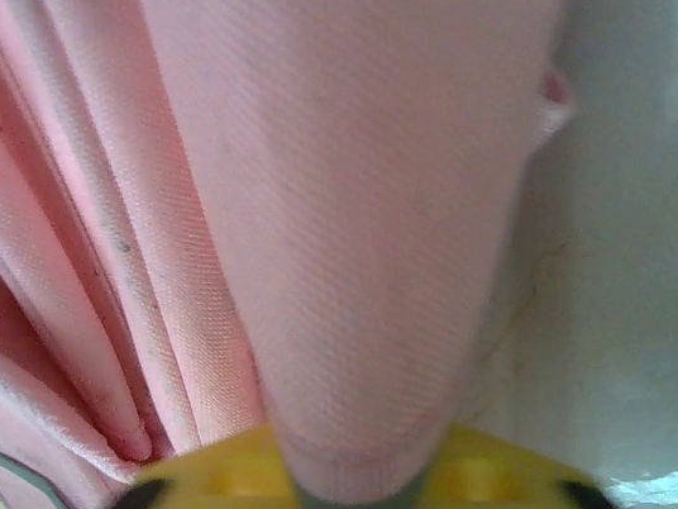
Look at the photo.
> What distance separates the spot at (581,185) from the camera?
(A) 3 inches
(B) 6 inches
(A)
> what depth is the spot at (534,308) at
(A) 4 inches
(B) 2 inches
(A)
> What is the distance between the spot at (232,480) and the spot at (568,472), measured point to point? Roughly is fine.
2 inches
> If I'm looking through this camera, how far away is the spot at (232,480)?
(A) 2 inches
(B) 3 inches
(B)
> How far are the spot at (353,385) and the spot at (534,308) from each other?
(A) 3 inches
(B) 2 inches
(B)
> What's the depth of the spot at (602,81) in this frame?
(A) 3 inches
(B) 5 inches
(A)
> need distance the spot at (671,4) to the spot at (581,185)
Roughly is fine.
1 inch
